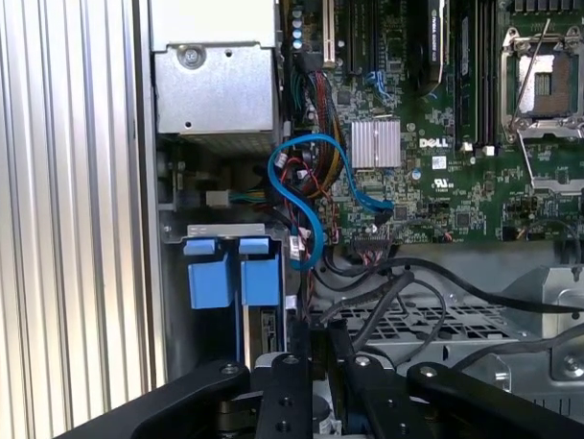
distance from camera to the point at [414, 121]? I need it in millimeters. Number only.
346
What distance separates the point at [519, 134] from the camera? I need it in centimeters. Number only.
33.8
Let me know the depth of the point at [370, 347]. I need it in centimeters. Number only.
26.7
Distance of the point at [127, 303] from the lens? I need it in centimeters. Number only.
37.3
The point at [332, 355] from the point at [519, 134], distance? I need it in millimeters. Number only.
310
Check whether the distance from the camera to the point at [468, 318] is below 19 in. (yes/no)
yes
